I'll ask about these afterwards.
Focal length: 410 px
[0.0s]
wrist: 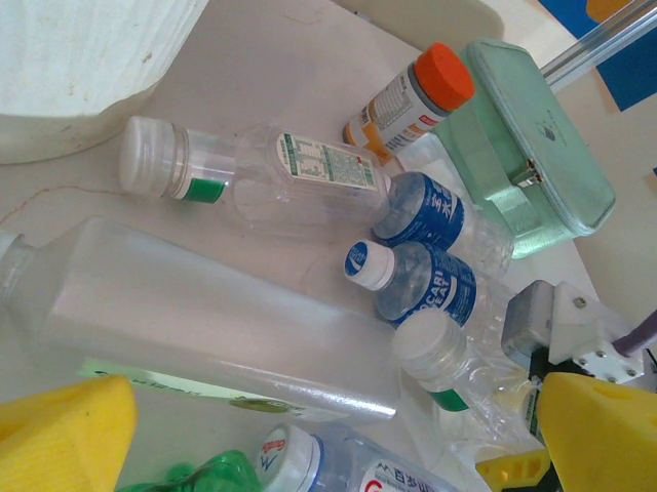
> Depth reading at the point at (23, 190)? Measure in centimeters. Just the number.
19.5
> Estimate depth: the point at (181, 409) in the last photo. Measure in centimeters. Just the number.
19.9
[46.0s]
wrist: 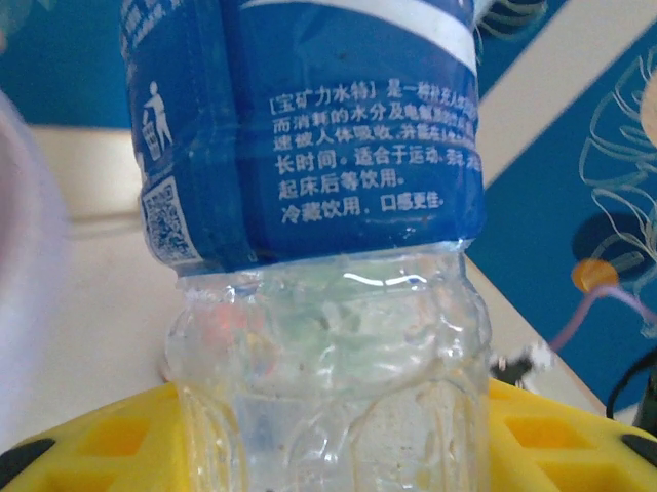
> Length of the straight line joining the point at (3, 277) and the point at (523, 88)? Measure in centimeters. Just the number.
73.2
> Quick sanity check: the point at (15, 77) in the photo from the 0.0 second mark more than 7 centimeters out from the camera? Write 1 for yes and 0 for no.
1
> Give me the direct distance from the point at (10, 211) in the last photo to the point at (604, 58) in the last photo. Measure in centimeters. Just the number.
73.2
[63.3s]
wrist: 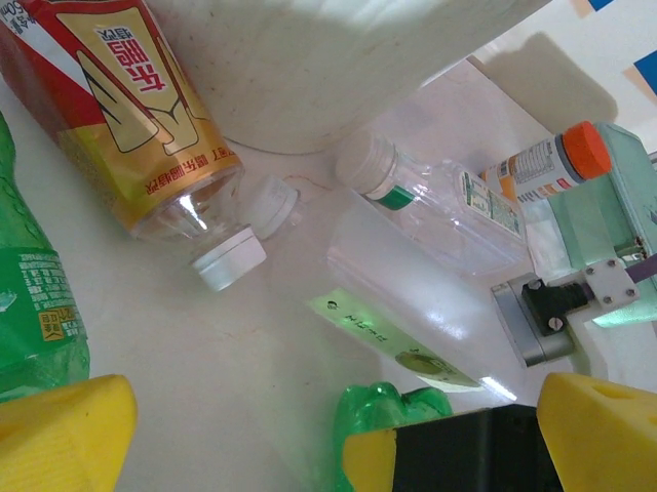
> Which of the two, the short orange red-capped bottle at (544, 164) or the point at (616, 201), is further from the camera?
point at (616, 201)
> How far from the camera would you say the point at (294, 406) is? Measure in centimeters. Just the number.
21.2
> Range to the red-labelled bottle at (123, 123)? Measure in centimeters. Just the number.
14.9
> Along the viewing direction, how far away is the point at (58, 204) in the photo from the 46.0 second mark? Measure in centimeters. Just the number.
48.2
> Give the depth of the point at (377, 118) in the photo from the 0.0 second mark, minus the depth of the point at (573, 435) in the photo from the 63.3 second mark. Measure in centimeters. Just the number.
26.0
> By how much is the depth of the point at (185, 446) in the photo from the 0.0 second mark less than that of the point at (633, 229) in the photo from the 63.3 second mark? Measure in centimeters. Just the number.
25.6
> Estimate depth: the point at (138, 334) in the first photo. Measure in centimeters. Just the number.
15.1
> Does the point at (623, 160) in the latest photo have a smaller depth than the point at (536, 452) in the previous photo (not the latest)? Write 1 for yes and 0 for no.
0
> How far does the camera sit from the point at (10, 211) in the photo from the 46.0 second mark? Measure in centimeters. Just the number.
14.0
